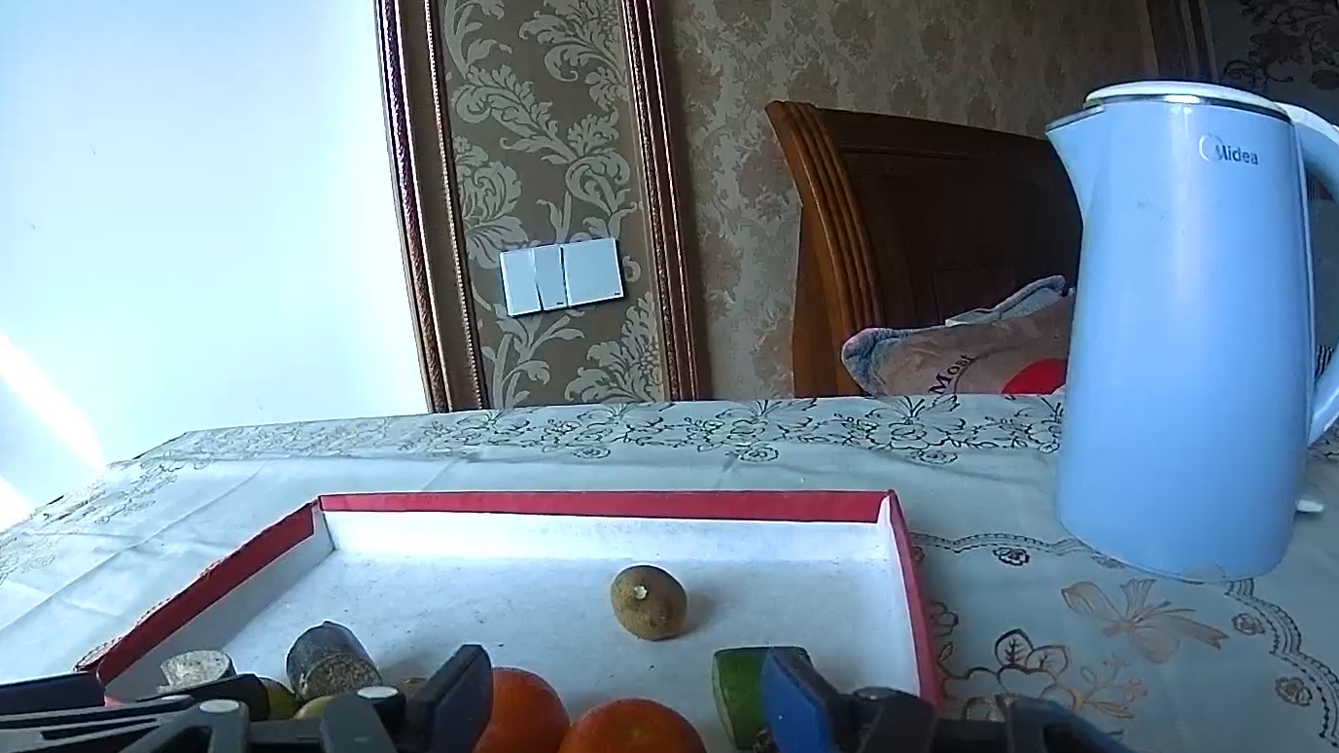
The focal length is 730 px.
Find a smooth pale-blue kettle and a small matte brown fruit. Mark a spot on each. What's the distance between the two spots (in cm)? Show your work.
Smooth pale-blue kettle: pixel (1195, 409), depth ≈ 25.5 cm
Small matte brown fruit: pixel (645, 597), depth ≈ 28.5 cm
Offset in the image plane ≈ 26.5 cm
Depth offset = 28.5 − 25.5 = 3.0 cm
Distance = √(offset in the image plane² + depth offset²) = √(26.5² + 3.0²) = 26.7 cm
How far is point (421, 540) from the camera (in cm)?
38.6
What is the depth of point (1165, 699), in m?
0.20
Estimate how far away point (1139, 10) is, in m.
1.68
